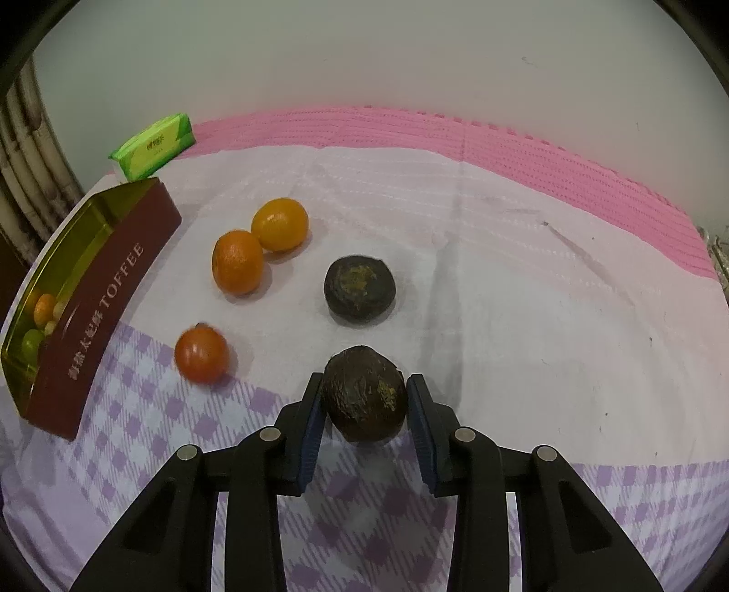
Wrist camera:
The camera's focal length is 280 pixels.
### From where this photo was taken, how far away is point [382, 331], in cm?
14.7 cm

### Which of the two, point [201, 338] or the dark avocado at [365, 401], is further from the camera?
point [201, 338]

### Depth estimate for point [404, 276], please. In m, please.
0.165 m

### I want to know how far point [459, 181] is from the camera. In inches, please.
8.4 in

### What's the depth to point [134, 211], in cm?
15.4 cm

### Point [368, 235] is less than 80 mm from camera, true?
no

